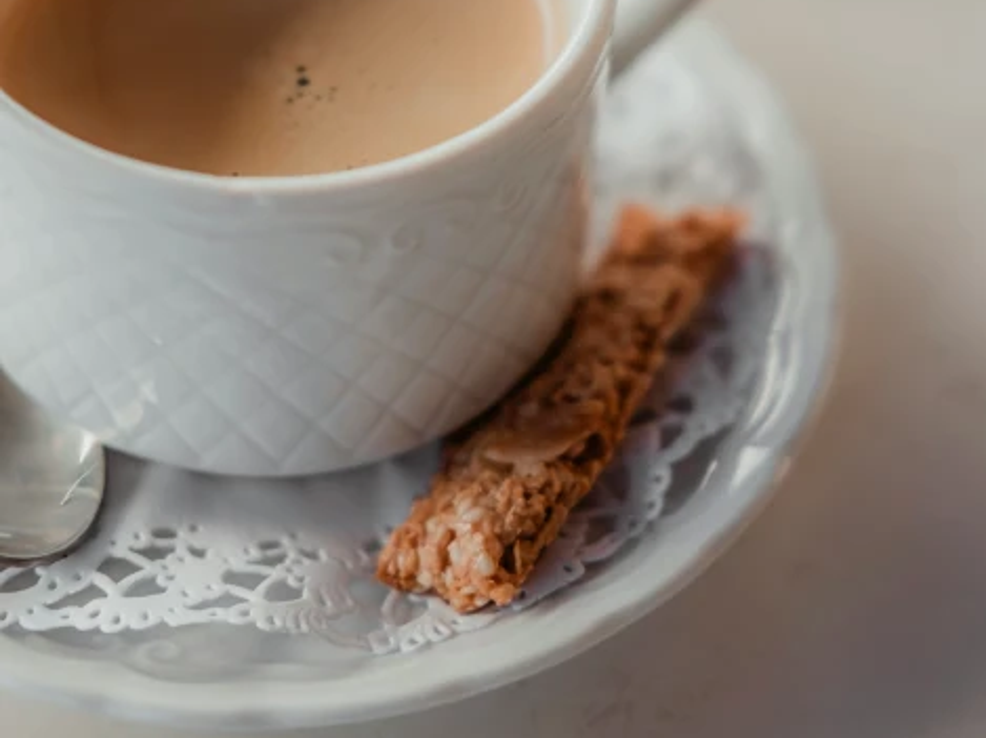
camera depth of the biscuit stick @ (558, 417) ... 17.9 inches
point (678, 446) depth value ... 18.0 inches
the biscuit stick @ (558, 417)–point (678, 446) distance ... 0.7 inches
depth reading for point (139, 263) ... 16.7 inches
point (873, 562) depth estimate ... 18.5 inches
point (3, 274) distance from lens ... 17.3 inches
